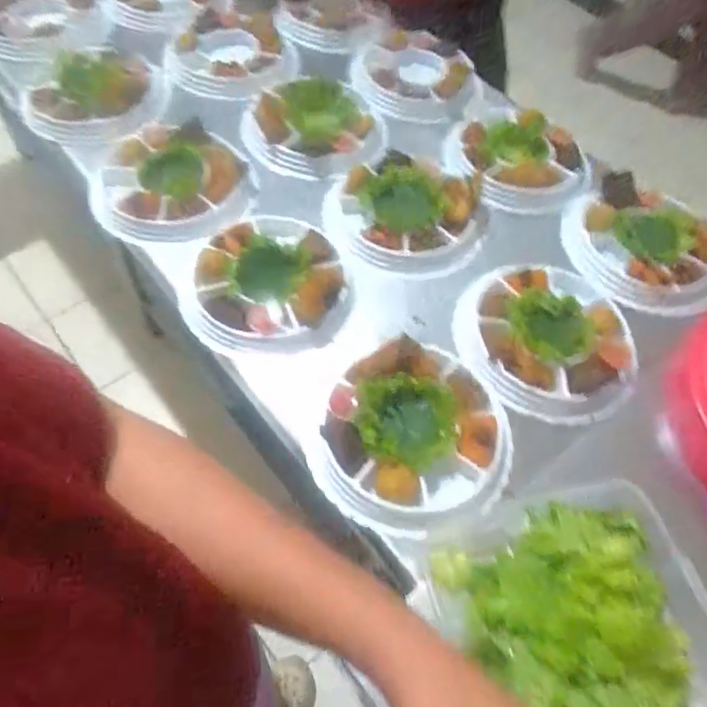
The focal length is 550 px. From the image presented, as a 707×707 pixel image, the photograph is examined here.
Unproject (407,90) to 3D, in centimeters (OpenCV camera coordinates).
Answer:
(9.1, -44.0, 92.4)

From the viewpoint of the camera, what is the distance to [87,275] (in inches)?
77.63

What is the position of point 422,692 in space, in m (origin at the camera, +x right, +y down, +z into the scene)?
(0.034, 0.166, 0.271)

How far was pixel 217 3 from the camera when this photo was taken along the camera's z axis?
3.581 ft

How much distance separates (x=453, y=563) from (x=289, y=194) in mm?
566

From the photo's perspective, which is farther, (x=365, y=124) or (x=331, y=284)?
(x=365, y=124)

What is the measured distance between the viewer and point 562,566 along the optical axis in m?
0.44

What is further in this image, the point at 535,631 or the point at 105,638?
the point at 535,631

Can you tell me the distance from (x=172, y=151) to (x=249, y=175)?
119mm

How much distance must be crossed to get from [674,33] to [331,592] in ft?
9.28

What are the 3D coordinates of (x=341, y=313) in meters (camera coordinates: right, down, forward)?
(-0.015, -0.048, 0.673)

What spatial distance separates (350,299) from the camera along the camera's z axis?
26.65 inches

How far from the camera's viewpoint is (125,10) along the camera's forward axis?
1020 millimetres

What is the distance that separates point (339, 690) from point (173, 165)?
1.12 m

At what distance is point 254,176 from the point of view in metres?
0.81

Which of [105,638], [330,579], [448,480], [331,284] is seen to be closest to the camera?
[105,638]

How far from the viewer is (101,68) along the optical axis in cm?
93.3

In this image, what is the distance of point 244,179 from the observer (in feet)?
2.58

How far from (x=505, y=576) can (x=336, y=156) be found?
2.071ft

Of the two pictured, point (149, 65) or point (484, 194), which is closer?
point (484, 194)

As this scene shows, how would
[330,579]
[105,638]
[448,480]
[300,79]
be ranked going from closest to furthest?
[105,638]
[330,579]
[448,480]
[300,79]

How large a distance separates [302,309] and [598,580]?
1.403ft

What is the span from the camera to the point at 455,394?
2.049 feet
